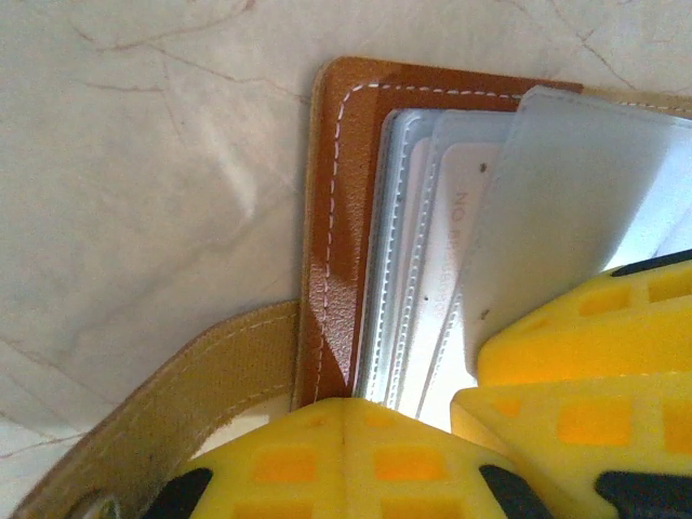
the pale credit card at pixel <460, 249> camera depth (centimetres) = 9
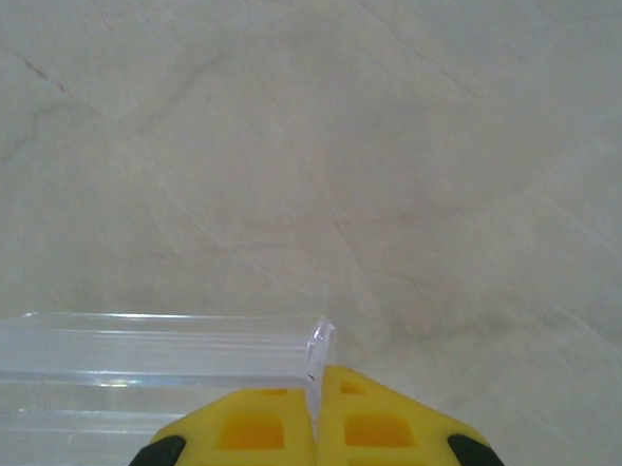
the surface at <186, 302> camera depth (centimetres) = 15
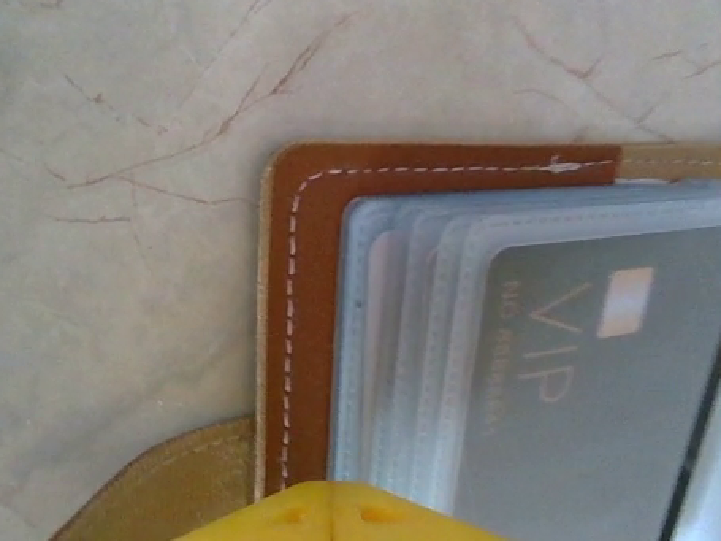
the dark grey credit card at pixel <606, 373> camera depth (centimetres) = 10
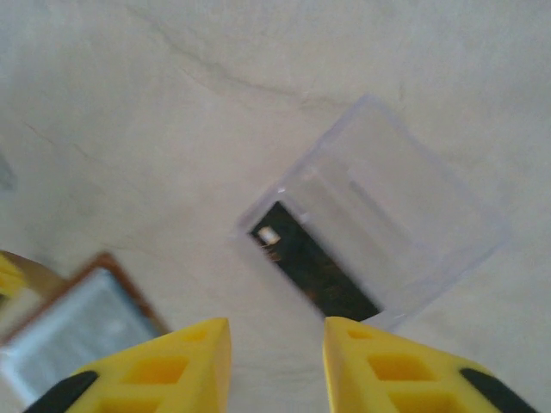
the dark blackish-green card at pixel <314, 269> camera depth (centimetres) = 21
